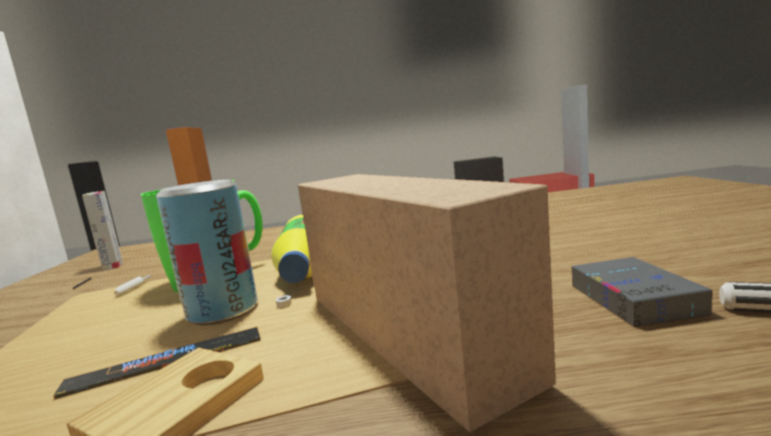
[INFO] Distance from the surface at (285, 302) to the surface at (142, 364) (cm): 12
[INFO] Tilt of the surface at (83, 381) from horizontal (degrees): 1
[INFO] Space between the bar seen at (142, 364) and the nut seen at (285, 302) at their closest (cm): 4
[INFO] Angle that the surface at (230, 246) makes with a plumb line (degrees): 0
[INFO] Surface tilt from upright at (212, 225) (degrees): 0
